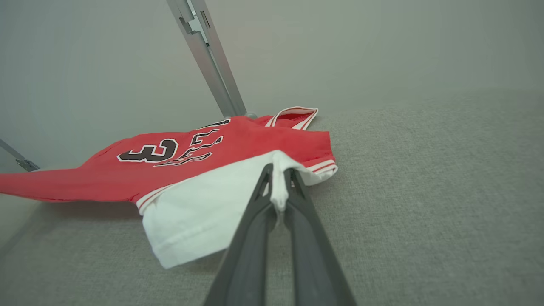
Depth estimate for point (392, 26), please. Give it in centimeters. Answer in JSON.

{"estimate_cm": 43.5}

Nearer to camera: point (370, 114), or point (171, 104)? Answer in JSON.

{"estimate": "point (370, 114)"}

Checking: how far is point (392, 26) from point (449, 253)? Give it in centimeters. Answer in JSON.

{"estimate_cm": 47.2}

